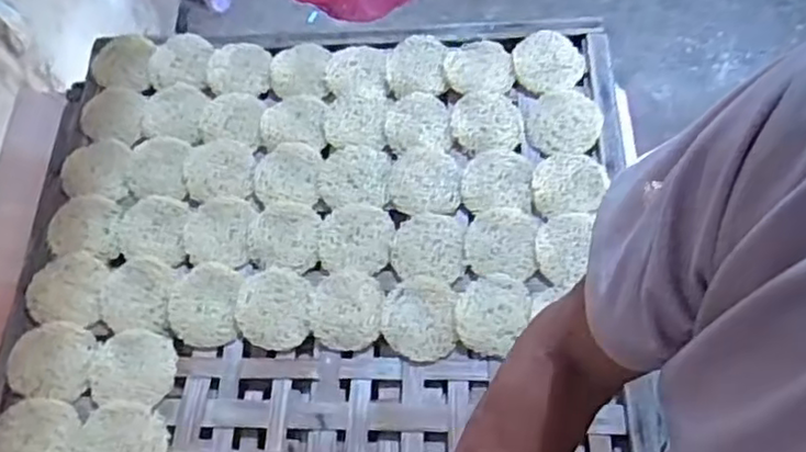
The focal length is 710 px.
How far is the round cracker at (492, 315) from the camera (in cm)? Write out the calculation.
Edges: (493, 273), (493, 356)
True span ≈ 8.0 cm
Span in the image = 356 − 273 = 83 px
Depth = focal length × true span / span in the image = 710 × 8.0 / 83 = 68.4 cm
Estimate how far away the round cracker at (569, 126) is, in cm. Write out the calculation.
Edges: (525, 121), (603, 121)
True span ≈ 8.4 cm
Span in the image = 603 − 525 = 78 px
Depth = focal length × true span / span in the image = 710 × 8.4 / 78 = 76.5 cm
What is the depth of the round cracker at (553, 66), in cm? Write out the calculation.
Edges: (512, 62), (586, 62)
True span ≈ 8.2 cm
Span in the image = 586 − 512 = 74 px
Depth = focal length × true span / span in the image = 710 × 8.2 / 74 = 78.7 cm
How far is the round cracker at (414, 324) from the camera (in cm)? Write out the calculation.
Edges: (419, 276), (419, 362)
True span ≈ 8.4 cm
Span in the image = 362 − 276 = 86 px
Depth = focal length × true span / span in the image = 710 × 8.4 / 86 = 69.3 cm
